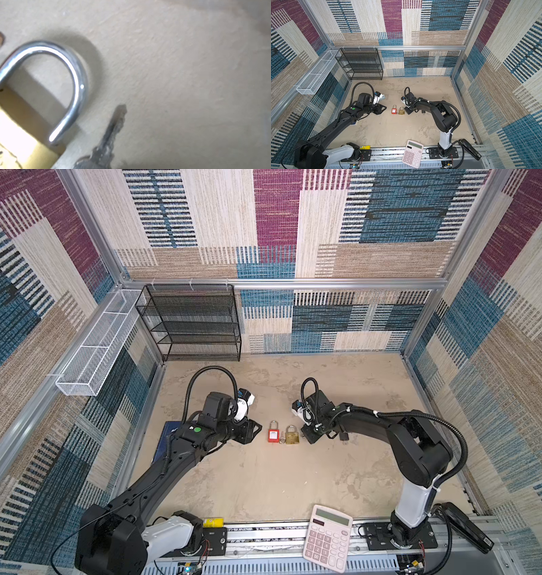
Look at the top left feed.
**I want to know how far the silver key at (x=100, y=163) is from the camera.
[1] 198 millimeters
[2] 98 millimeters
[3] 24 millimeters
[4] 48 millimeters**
2

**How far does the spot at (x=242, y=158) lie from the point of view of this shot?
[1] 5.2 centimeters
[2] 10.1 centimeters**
2

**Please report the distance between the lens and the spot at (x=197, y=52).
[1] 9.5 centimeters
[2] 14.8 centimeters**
1

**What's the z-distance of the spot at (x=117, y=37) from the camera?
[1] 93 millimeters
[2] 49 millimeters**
1

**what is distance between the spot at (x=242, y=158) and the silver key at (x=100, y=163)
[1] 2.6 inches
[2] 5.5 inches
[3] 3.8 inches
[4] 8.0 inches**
1

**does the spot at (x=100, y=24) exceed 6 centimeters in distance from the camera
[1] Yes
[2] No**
1

